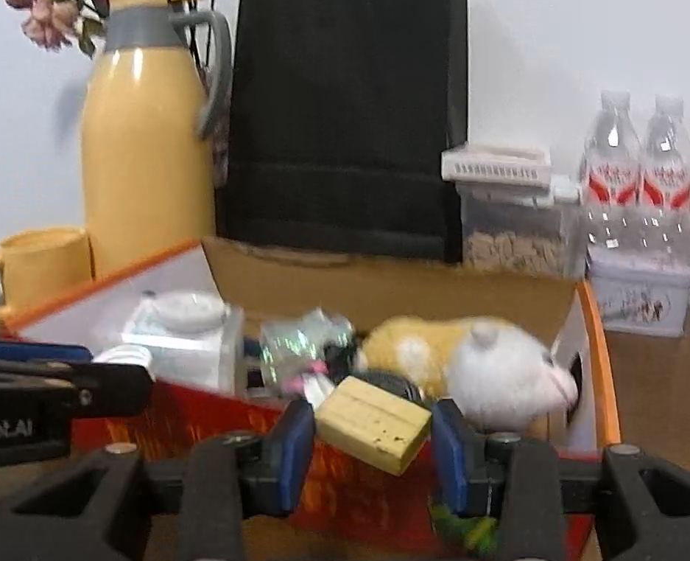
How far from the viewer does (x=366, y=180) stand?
0.55m

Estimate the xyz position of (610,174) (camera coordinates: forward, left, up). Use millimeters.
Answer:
(511, -272, 110)

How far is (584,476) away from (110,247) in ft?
1.63

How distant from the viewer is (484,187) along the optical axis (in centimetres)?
47.7

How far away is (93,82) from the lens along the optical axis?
48.0cm

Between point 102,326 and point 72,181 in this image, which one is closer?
point 102,326

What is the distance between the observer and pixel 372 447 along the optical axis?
140mm

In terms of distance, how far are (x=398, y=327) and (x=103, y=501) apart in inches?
10.18

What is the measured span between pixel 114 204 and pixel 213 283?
4.99 inches

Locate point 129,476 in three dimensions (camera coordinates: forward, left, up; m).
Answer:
(0.081, 0.036, -0.032)

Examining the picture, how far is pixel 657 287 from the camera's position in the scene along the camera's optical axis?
0.45 meters

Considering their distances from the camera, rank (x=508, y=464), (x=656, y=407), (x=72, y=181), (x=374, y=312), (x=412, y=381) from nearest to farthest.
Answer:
(x=508, y=464)
(x=412, y=381)
(x=656, y=407)
(x=374, y=312)
(x=72, y=181)

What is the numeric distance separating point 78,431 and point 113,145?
0.30m

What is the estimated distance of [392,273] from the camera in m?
0.42

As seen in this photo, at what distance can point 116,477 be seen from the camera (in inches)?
3.11

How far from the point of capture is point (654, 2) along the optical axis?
482 mm

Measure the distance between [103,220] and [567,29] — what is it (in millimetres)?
531

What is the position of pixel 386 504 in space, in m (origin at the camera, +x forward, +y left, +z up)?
(0.214, -0.016, -0.093)

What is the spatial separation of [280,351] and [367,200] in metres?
0.27

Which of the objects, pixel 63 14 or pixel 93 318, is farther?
pixel 63 14

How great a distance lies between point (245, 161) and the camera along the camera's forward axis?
602 mm

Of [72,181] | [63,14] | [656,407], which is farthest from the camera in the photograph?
[72,181]
